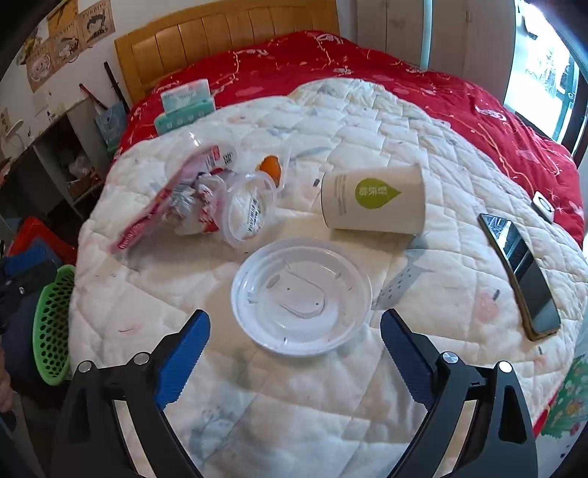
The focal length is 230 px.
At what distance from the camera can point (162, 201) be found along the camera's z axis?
0.510 feet

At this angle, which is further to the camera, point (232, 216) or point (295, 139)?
point (295, 139)

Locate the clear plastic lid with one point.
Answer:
[300, 296]

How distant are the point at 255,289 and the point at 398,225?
12.0cm

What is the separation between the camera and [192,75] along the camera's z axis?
90.5cm

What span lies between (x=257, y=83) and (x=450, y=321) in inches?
32.64

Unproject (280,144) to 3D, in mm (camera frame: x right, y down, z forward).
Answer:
(-20, -156, 309)

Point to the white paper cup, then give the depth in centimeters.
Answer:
(373, 200), 16.2 centimeters

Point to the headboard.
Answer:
(221, 40)

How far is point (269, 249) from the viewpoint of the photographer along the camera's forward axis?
174mm

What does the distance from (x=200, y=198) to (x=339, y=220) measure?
0.123 metres

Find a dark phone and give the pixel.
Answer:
(522,272)

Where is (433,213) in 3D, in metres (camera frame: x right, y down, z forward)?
(0.151, -0.040, 0.209)

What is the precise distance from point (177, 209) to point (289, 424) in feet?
0.625

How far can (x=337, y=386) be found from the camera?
121mm

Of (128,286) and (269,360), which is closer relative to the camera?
(269,360)

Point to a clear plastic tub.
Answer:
(250, 210)

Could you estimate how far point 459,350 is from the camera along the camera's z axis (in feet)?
0.385

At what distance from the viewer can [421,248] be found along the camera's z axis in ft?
0.579

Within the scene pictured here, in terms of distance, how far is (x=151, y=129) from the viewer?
1.549 ft

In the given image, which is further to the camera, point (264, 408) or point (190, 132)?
point (190, 132)

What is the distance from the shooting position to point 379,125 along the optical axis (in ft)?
1.174
